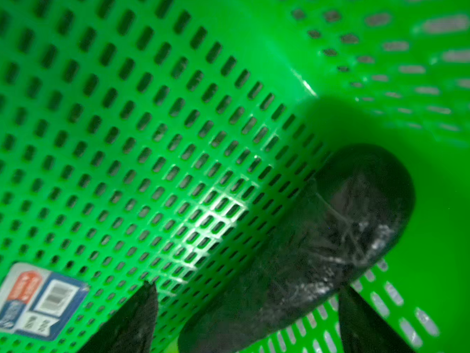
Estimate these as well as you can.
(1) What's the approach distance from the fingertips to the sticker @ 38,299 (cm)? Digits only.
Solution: 1.7
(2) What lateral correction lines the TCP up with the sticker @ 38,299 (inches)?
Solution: left: 4.4
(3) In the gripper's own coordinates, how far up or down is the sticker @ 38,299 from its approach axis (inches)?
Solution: down: 1.1
